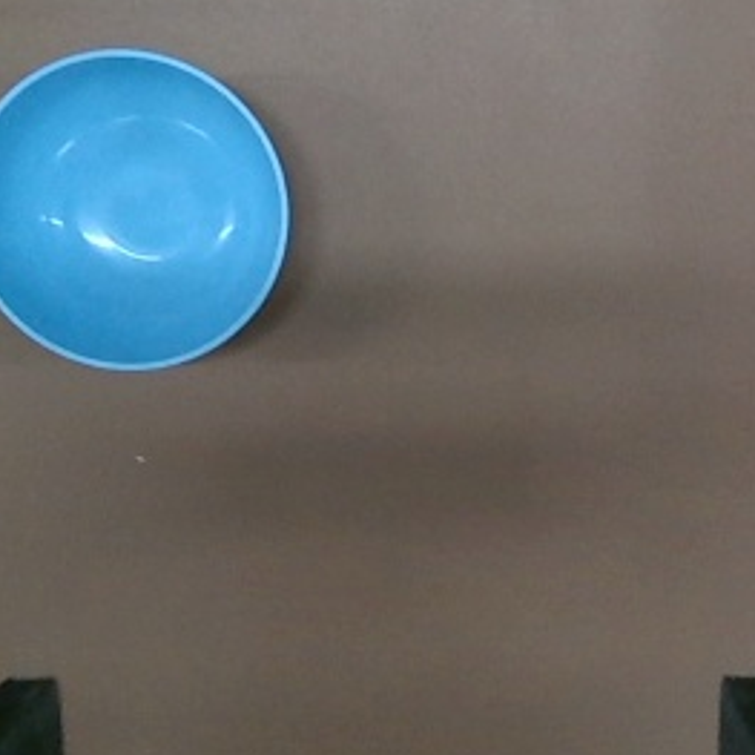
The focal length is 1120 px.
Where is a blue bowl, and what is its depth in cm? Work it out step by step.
Location: (122, 202)
Edges: (126, 50), (126, 368)
Span in the image = 368 - 50 = 318 px
Physical span: about 13.7 cm
Distance from the camera = focal length * physical span / span in the image = 1120 * 13.7 / 318 = 48.3 cm
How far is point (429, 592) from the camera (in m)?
0.552
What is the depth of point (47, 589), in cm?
54.0
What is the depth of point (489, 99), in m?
0.516
